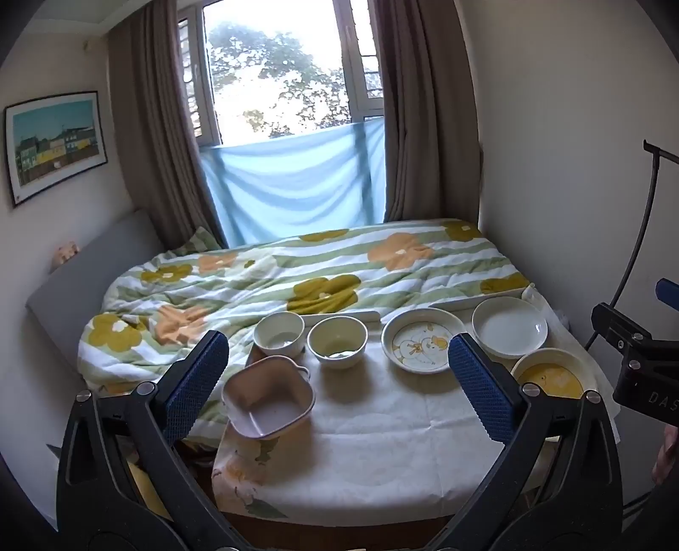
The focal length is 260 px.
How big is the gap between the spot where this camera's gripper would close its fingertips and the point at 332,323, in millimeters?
384

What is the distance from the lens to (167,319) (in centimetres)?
86.2

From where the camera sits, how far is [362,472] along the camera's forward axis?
27.6 cm

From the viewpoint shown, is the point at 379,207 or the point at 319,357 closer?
the point at 319,357

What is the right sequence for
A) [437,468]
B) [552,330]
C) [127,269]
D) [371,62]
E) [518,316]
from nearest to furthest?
[437,468]
[552,330]
[518,316]
[127,269]
[371,62]

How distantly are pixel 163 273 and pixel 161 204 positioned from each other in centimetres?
54.3

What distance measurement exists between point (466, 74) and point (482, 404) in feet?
5.138

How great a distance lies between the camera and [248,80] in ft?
4.074

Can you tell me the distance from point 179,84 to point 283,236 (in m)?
1.205

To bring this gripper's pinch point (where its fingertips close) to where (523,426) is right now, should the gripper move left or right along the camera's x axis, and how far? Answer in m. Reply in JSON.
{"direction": "right", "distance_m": 0.050}

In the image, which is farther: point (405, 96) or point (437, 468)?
point (405, 96)

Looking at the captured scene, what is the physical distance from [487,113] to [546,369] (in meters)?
1.242

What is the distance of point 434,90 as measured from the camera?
1120 millimetres

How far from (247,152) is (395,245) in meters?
1.034

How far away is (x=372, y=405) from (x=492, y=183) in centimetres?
126.8

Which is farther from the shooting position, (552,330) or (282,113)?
(282,113)

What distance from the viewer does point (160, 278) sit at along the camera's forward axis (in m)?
1.040

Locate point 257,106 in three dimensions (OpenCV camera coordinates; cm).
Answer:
(-50.2, -93.5, 132.9)

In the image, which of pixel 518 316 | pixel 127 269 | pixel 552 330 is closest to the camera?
pixel 552 330

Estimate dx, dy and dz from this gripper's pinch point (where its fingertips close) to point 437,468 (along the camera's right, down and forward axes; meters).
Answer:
(0.138, 0.259, 0.131)

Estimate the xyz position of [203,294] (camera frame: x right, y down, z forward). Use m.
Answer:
(-0.584, 0.146, 1.006)

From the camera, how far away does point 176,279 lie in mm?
1051

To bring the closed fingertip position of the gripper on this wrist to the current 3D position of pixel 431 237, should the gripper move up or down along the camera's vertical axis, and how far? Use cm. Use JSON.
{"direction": "up", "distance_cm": 14.3}

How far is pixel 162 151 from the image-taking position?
3.891 feet

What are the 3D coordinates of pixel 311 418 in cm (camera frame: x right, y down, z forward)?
(-4.8, 26.0, 37.0)

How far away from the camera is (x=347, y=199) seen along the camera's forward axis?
1593mm

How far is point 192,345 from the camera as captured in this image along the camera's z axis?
31.00 inches
